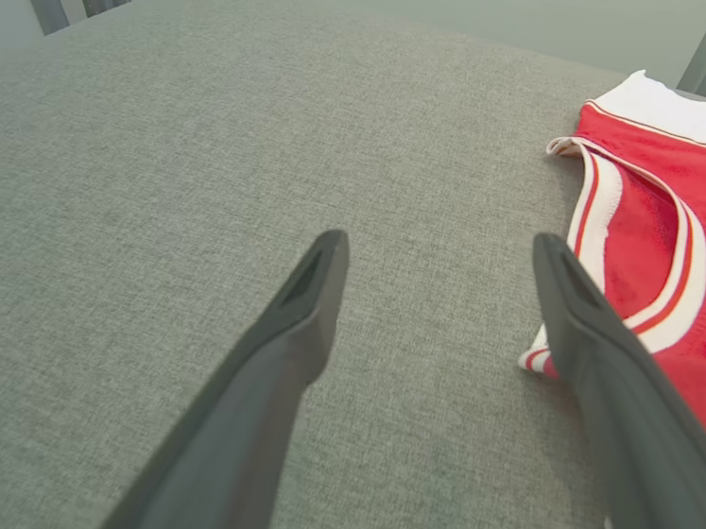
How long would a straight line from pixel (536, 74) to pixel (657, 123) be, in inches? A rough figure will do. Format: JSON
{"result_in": 4}
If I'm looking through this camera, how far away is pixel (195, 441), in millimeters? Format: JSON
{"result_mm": 68}
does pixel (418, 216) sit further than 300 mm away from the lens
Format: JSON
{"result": false}
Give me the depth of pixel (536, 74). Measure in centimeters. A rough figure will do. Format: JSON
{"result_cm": 34}
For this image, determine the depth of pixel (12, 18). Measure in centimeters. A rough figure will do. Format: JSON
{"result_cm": 71}
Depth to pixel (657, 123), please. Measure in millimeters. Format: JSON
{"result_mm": 282}
